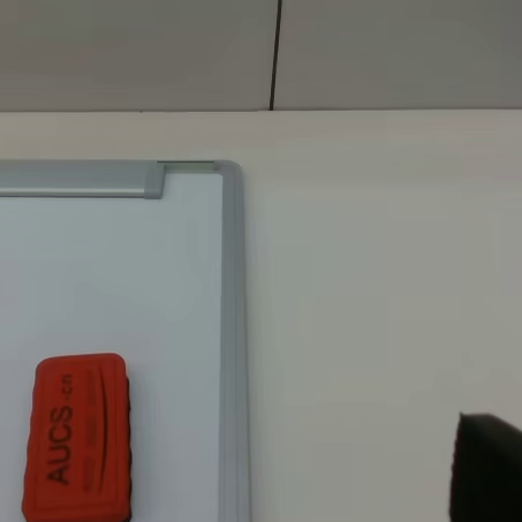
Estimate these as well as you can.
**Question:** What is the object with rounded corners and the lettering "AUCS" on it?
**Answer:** It is a whiteboard eraser.

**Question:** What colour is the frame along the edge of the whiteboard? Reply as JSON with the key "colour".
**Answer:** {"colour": "grey"}

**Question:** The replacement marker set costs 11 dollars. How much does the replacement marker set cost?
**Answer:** The replacement marker set costs 11 dollars.

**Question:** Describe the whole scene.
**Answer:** A whiteboard with an eraser on it lies on the left side of a plain, pale surface. The right side of the surface is mostly empty, apart from a dark shape at the lower right edge. Light grey panels with a dark seam between them run along the top.

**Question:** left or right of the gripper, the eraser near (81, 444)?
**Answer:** left

